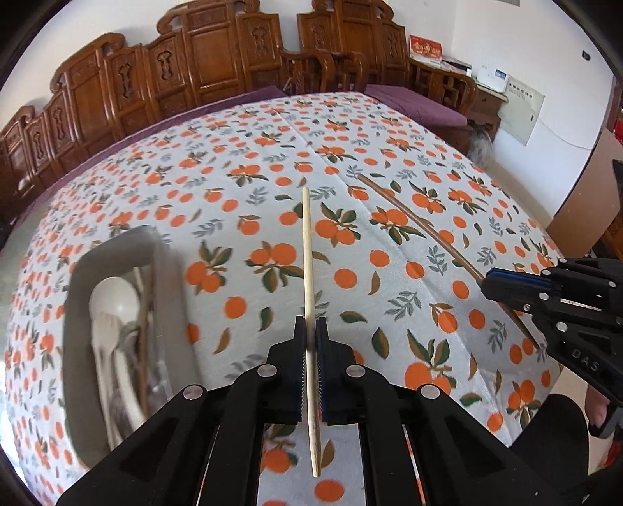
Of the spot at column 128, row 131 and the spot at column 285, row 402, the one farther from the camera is the spot at column 128, row 131.
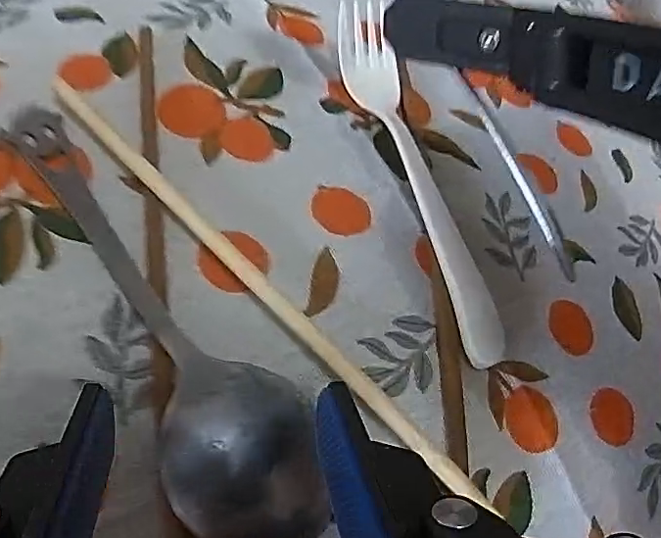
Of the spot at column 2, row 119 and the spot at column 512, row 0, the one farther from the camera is the spot at column 512, row 0.
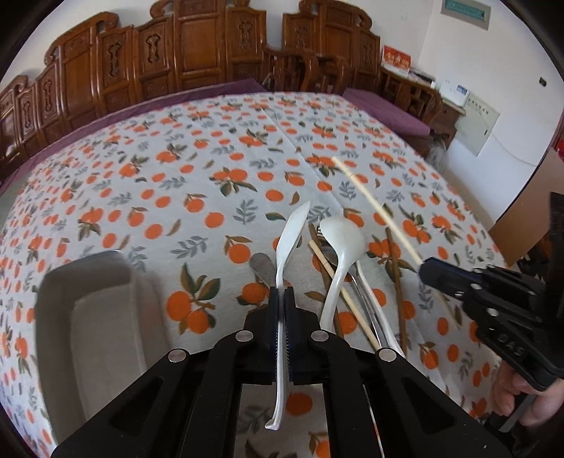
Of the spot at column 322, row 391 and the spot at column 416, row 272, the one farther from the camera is the spot at column 416, row 272.
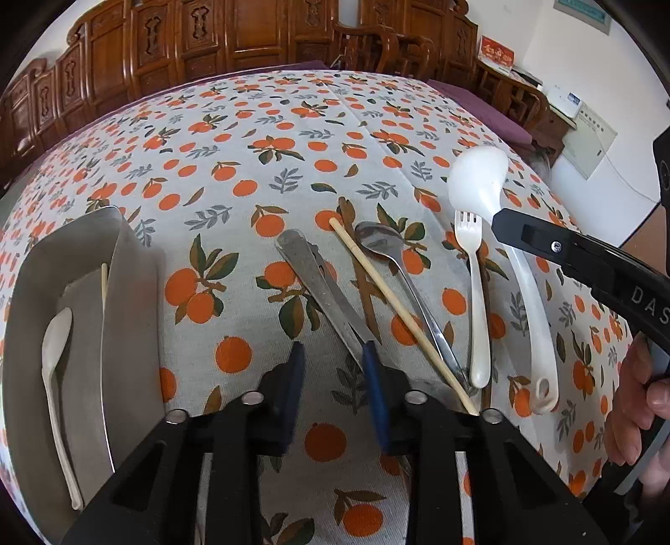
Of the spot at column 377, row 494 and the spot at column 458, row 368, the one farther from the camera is the spot at column 458, row 368.
